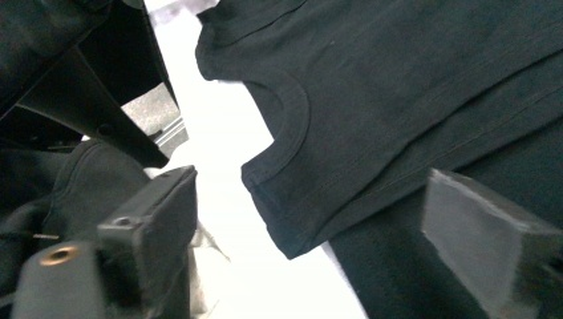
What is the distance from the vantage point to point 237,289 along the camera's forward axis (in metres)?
0.157

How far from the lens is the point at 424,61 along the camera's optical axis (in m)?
0.160

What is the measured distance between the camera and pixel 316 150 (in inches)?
6.42

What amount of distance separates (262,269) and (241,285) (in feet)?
0.049

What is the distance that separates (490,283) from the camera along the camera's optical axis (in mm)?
64

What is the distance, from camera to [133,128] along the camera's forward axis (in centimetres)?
46.0

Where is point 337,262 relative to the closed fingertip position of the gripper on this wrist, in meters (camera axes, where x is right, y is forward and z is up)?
(0.018, 0.026, -0.043)

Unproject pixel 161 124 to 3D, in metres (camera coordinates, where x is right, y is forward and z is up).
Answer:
(-0.581, 1.397, 0.170)

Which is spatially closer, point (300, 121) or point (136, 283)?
point (136, 283)

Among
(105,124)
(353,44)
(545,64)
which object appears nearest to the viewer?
(545,64)

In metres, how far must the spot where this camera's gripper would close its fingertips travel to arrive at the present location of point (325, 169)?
0.045

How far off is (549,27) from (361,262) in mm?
143

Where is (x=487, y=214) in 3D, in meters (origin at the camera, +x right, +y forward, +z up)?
(0.047, 0.066, -0.013)

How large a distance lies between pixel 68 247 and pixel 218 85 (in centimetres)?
20.1

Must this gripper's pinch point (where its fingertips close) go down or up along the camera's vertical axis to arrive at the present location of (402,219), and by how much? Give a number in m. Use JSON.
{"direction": "down", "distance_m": 0.021}

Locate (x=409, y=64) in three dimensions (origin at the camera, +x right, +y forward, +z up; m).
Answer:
(0.073, 0.163, 0.054)

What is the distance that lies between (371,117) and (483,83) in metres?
0.055

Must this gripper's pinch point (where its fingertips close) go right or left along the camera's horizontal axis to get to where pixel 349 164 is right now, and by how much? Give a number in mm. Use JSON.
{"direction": "right", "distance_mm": 27}

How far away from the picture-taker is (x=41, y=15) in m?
0.324

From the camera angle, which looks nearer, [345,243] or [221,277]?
[345,243]

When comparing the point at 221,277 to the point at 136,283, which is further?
the point at 221,277

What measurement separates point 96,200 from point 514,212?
11.87 inches

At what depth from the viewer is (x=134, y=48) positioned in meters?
1.141

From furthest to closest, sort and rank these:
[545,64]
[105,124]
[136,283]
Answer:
1. [105,124]
2. [545,64]
3. [136,283]

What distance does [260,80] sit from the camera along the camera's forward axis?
21.4 centimetres

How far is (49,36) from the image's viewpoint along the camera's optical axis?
33.6cm

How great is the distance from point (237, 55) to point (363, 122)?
0.447 ft
